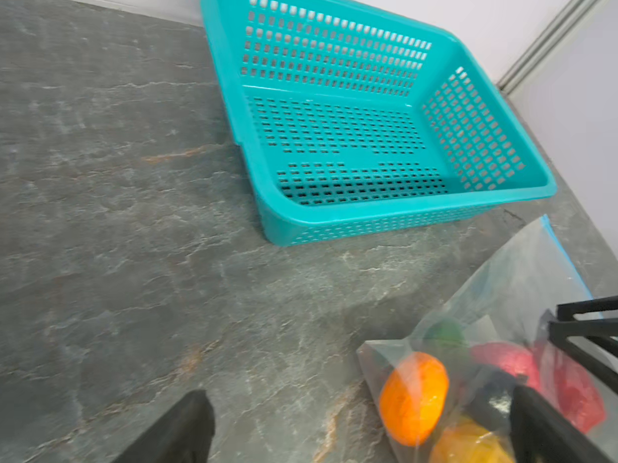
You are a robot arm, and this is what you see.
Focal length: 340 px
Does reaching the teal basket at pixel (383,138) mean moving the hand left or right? right
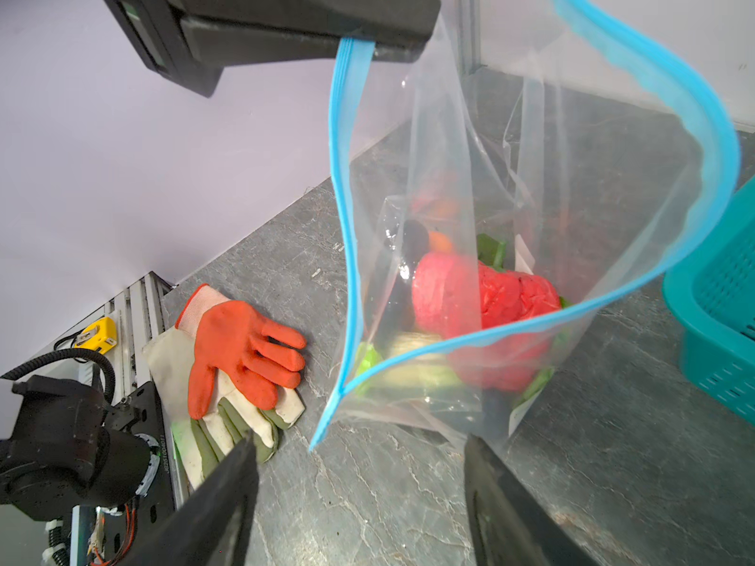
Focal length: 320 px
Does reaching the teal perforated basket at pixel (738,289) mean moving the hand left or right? right
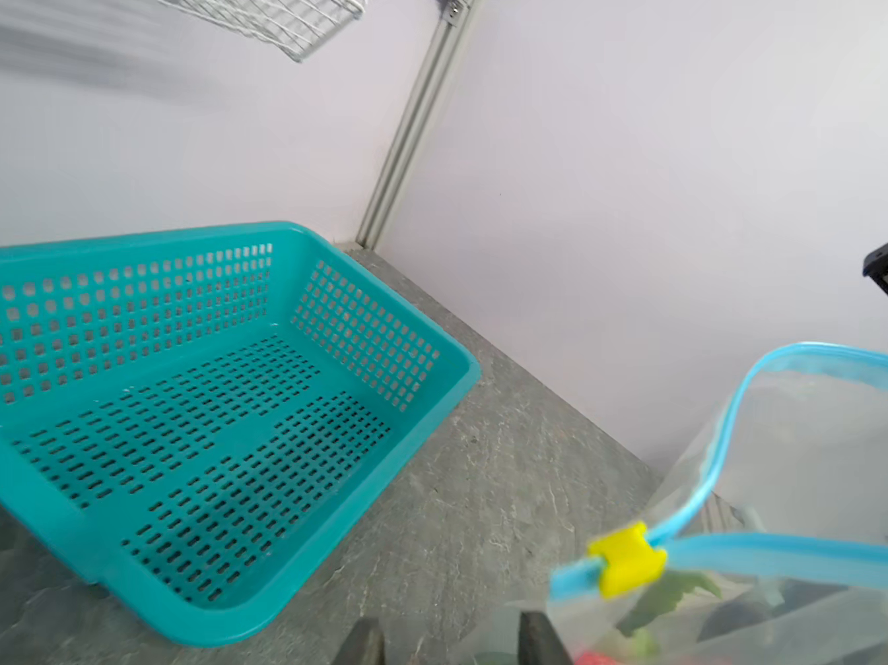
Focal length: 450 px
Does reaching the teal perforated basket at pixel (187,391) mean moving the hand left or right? left
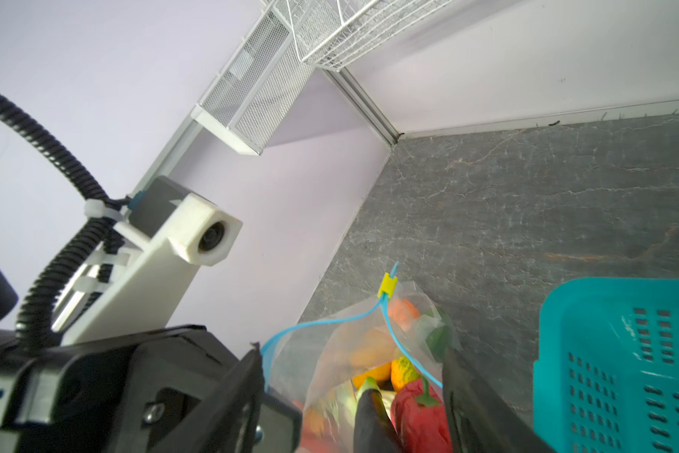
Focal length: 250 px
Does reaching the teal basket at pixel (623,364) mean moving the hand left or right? right
